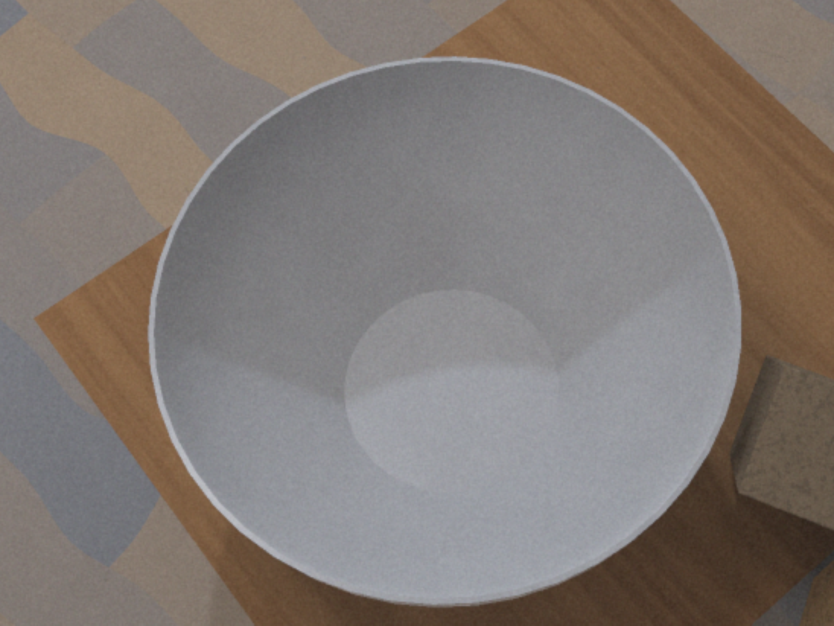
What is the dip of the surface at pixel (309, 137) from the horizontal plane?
72°
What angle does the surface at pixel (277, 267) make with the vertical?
40°
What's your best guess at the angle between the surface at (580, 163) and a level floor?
63°
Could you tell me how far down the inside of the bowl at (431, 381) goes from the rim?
87 millimeters
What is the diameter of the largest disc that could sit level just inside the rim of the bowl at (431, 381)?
204 millimeters
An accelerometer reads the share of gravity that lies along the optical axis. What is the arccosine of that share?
23°
